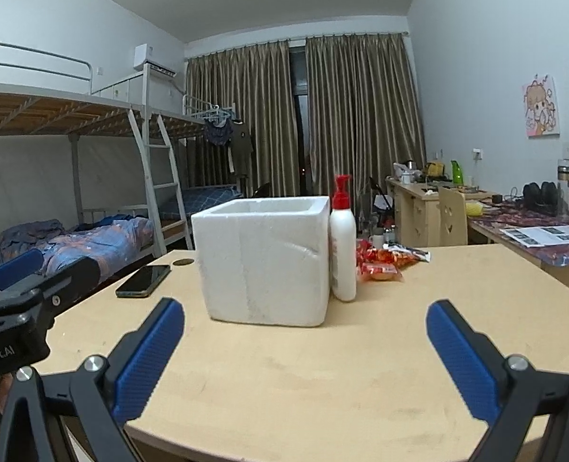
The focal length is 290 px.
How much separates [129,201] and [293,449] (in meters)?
3.305

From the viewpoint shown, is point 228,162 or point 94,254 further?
point 228,162

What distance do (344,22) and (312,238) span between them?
4073 mm

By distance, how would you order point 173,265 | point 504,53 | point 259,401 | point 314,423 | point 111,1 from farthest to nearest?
point 111,1, point 504,53, point 173,265, point 259,401, point 314,423

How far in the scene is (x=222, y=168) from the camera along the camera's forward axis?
3973 millimetres

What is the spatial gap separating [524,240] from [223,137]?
2.894m

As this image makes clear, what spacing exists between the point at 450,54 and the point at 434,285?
2505 millimetres

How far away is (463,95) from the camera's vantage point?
6.123 feet

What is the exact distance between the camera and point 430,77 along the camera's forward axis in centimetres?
262.0

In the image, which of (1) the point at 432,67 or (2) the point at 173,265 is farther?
(1) the point at 432,67

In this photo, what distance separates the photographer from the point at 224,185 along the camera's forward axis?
3.883 m

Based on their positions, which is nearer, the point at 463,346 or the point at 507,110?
the point at 463,346

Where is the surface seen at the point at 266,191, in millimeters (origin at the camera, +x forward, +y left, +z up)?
(3020, 189, 413)

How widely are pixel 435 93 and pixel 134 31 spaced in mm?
3604

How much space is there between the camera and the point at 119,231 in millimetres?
1545

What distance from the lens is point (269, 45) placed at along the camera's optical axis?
135.63 inches

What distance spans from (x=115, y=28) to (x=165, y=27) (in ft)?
3.170

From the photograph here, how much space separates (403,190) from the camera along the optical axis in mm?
2309

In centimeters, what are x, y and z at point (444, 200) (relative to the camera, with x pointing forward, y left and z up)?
(110.6, -67.5, 12.4)

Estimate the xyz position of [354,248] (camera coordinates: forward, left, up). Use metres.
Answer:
(0.431, -0.105, -0.027)

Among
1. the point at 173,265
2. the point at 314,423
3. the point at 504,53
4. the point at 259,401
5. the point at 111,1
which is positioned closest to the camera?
the point at 314,423

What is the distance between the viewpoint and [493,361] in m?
0.065

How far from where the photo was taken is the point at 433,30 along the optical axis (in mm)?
2163
